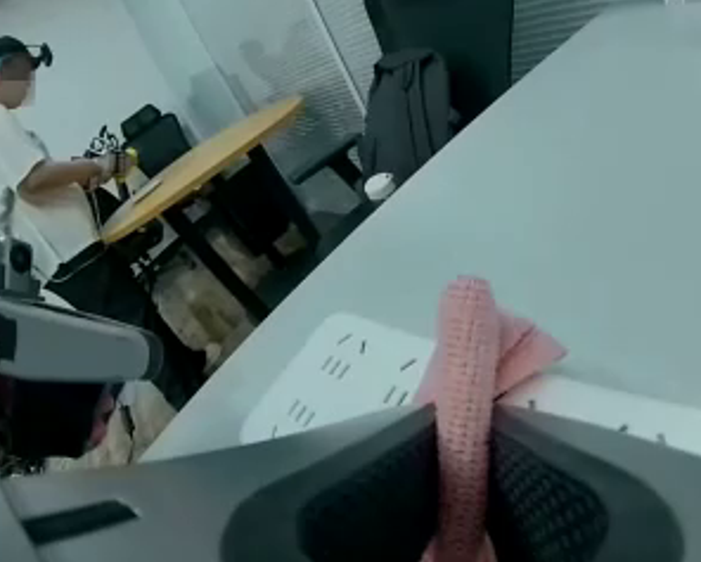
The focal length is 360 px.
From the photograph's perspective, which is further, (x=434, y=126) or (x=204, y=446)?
(x=434, y=126)

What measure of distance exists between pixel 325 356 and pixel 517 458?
0.117 m

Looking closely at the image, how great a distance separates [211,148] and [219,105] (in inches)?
46.54

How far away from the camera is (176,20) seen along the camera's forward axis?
197.9cm

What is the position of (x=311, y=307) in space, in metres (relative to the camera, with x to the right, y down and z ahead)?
(-0.028, 0.019, 0.270)

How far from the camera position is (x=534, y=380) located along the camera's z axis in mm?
125

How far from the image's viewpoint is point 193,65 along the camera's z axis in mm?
2226

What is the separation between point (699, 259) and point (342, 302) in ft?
0.720

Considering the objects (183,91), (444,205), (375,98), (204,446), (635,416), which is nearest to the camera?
(635,416)

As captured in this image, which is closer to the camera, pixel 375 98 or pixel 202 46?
pixel 375 98

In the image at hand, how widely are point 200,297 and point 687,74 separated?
251.4cm

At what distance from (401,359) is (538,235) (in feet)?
0.380

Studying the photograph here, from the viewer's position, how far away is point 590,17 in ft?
1.759

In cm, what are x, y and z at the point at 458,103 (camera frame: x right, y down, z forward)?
(23.8, -42.3, 75.4)

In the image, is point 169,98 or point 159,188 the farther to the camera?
point 169,98

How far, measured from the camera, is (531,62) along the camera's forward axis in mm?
725

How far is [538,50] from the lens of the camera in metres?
0.690

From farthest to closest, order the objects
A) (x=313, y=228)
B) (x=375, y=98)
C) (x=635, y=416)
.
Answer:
1. (x=313, y=228)
2. (x=375, y=98)
3. (x=635, y=416)

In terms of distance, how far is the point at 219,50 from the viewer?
1.864m

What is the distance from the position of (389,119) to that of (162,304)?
240.1cm

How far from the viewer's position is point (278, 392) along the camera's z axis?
0.184 metres

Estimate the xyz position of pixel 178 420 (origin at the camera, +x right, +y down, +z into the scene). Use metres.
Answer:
(-0.127, 0.101, 0.262)

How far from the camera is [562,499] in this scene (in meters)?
0.062
